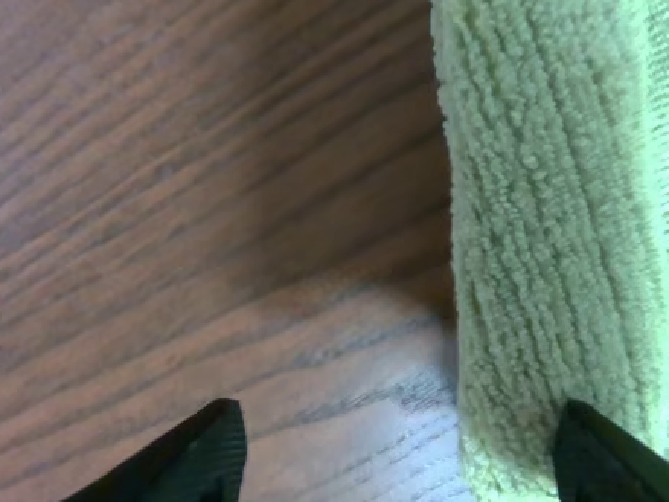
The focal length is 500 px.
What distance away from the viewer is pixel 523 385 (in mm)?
95

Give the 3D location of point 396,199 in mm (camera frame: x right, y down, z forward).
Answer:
(15, -12, 118)

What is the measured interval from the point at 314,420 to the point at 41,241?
90mm

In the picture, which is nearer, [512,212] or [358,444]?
[512,212]

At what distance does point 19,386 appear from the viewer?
0.519 ft

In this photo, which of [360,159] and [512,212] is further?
[360,159]

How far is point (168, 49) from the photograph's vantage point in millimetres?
127

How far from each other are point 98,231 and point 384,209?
0.258 feet

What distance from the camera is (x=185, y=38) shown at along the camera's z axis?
125mm

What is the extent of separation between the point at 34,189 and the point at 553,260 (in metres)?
0.14

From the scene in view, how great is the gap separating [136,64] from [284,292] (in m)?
0.07

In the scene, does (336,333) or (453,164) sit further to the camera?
(336,333)

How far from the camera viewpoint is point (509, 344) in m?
0.10

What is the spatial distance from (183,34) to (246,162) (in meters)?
0.03

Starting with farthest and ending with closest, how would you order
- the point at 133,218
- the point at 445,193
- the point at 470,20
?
the point at 133,218
the point at 445,193
the point at 470,20

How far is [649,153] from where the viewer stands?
0.10m

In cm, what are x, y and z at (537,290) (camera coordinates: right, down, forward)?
(4.0, 0.8, 9.4)

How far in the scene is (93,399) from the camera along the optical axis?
5.98 inches

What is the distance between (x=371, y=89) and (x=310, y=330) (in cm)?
6.2

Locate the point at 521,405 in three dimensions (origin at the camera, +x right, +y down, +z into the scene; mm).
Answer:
(38, 31, 96)

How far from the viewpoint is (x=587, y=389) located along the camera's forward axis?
9.3cm

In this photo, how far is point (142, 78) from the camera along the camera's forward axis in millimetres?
130

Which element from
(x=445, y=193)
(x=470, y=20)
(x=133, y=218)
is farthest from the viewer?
(x=133, y=218)
